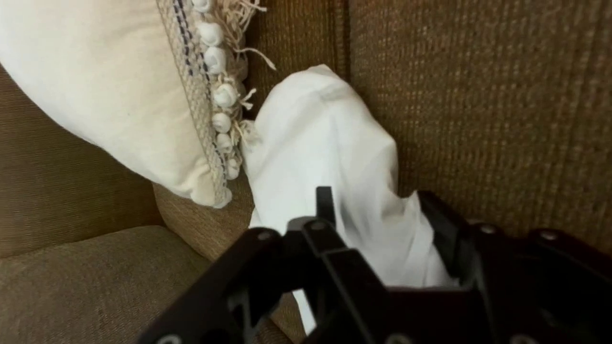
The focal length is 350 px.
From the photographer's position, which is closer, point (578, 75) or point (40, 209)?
point (578, 75)

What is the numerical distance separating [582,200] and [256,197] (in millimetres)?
171

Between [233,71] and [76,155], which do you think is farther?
[76,155]

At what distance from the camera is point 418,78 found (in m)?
0.166

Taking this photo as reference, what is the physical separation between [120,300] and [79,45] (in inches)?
11.66

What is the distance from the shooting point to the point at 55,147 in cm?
60.7

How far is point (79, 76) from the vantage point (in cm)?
21.9

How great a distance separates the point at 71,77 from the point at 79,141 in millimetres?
477

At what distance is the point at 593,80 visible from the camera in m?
0.113

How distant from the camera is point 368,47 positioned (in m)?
0.189

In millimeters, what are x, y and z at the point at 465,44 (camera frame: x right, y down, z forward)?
(64, -53, 144)

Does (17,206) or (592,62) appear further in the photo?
(17,206)

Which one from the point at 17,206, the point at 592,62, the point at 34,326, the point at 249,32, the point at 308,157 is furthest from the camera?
the point at 17,206

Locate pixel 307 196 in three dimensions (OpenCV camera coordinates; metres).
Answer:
(-0.001, 0.013, 0.193)

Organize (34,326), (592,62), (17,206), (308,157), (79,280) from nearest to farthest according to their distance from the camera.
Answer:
(592,62)
(308,157)
(34,326)
(79,280)
(17,206)

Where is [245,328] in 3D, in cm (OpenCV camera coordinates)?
(-1.8, 4.4, 9.9)

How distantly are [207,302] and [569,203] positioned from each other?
0.126m

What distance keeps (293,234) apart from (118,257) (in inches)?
18.49

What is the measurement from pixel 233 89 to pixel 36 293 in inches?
16.74

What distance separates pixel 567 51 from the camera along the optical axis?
0.381 feet

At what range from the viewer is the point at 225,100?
0.721 feet

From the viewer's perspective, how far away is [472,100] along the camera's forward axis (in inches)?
5.76

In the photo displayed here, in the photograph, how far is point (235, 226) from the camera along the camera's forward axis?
0.349 meters
